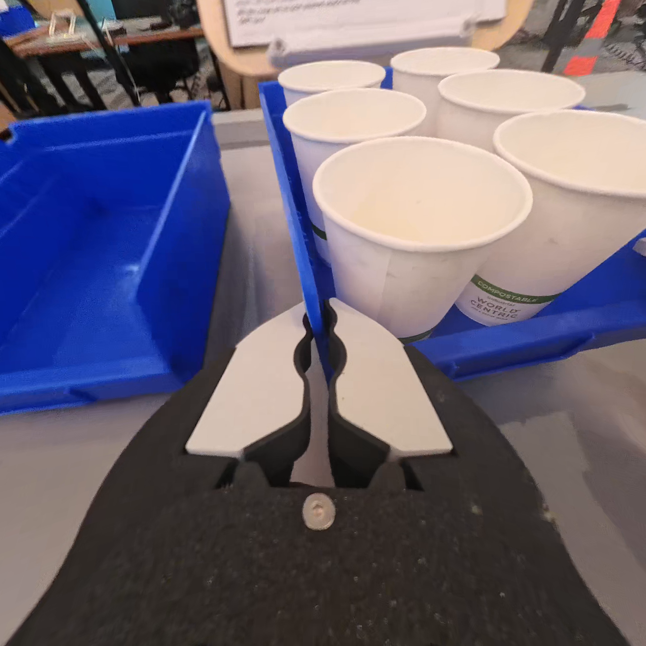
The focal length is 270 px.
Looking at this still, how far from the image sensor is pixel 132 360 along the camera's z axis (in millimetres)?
166

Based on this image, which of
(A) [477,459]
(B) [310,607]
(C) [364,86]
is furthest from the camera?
(C) [364,86]

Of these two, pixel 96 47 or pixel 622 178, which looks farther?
pixel 96 47

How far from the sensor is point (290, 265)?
28.0 cm

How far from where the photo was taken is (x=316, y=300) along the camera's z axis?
0.362 ft

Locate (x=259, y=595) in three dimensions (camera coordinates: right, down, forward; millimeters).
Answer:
(-9, 40, 40)

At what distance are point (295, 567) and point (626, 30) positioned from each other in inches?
209.87

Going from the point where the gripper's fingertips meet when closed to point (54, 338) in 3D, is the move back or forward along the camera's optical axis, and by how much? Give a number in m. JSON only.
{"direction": "forward", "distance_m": 0.099}

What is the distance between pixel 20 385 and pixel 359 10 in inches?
16.79

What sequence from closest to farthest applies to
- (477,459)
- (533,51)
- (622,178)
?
(477,459) < (622,178) < (533,51)

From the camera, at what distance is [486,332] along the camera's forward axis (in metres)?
0.140

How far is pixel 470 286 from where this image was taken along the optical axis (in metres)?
0.188

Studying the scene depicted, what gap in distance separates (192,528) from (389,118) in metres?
0.210

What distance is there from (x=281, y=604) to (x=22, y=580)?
0.711 feet

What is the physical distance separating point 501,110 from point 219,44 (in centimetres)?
29.7

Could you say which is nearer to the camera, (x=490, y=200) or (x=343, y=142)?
(x=490, y=200)

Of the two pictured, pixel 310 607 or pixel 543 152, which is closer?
pixel 310 607

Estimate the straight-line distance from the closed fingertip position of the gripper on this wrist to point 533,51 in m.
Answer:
4.822

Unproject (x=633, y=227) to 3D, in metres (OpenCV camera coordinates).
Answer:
(0.136, -0.042, 0.118)

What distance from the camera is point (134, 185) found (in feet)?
1.122

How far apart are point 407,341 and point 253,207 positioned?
0.283 metres

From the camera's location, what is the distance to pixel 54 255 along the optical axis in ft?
0.989

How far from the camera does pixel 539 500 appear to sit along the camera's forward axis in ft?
0.178

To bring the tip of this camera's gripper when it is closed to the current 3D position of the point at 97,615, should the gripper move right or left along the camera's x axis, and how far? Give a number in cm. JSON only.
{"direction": "left", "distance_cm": 3.0}

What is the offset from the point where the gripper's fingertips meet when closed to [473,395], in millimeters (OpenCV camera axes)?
(107, 60, 46)

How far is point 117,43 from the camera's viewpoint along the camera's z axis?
1.610 metres

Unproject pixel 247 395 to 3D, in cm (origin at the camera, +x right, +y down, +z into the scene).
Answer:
(-2.1, 2.1, 7.7)
